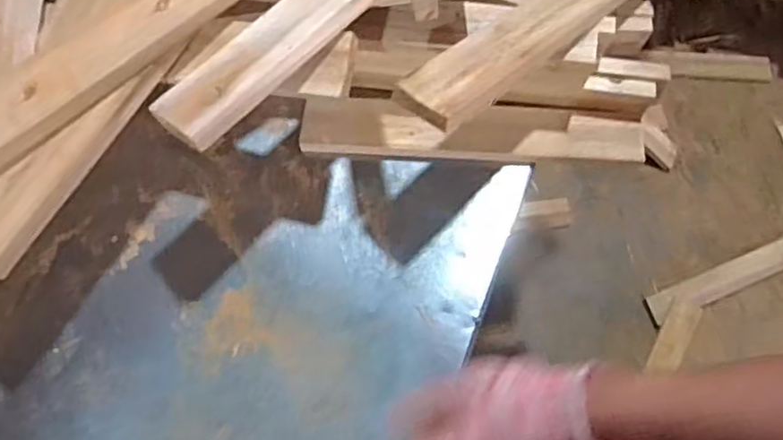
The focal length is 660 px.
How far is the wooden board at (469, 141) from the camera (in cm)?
74.1
